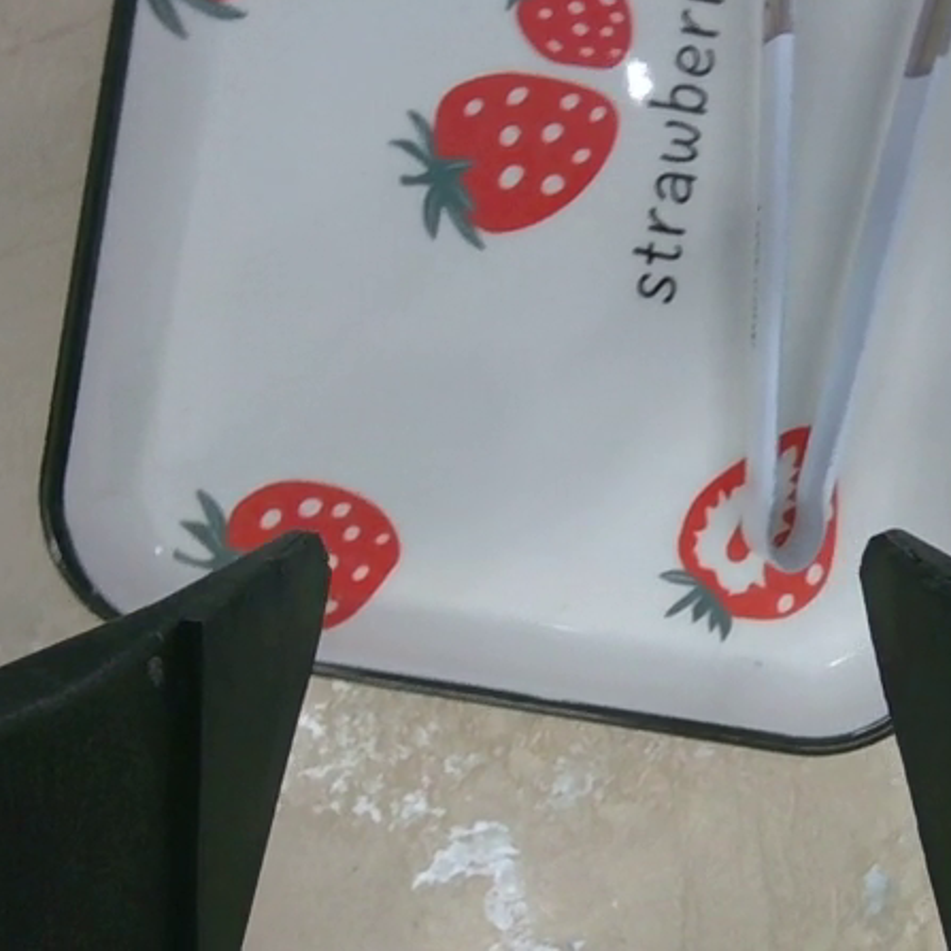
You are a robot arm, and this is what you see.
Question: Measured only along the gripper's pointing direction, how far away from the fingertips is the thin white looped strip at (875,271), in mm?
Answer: 130

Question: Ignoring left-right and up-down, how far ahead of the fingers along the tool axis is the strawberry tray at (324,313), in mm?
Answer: 119

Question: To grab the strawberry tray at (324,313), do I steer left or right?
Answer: left

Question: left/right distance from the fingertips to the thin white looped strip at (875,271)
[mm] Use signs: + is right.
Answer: 82

